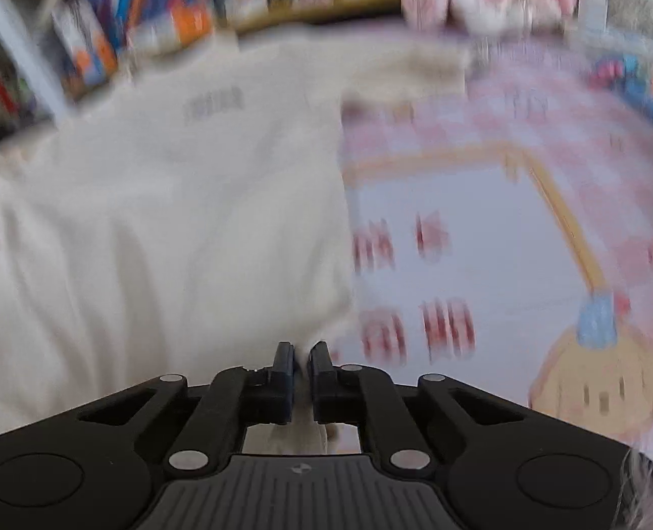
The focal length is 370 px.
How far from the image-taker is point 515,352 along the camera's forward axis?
0.175 meters

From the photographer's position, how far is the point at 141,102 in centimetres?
43.0

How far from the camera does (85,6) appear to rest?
402 mm

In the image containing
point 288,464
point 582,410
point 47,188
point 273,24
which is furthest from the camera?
point 273,24

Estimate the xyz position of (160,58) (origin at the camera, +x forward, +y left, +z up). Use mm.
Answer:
(482, 252, 322)

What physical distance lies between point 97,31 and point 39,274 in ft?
1.447

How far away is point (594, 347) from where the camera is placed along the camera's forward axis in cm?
16.4

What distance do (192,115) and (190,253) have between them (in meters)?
0.202

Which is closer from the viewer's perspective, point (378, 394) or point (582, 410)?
point (378, 394)

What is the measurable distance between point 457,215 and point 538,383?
0.116m

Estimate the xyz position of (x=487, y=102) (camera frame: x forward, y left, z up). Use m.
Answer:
(0.295, -0.147, 0.145)

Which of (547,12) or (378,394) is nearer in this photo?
(378,394)

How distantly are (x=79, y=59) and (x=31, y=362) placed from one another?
1.659ft

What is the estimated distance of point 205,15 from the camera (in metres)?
0.451

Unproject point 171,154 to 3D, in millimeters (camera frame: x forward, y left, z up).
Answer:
(332, 148, 107)

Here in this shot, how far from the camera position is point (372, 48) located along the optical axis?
15.34 inches

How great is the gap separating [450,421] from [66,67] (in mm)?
767

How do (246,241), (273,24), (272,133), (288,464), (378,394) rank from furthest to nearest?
(273,24)
(272,133)
(246,241)
(378,394)
(288,464)

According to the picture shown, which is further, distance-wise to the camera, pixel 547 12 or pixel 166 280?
pixel 547 12

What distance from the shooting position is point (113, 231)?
28.5 cm

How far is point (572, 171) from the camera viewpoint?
234mm

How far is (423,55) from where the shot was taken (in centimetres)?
36.3

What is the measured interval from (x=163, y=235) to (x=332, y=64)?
266 mm
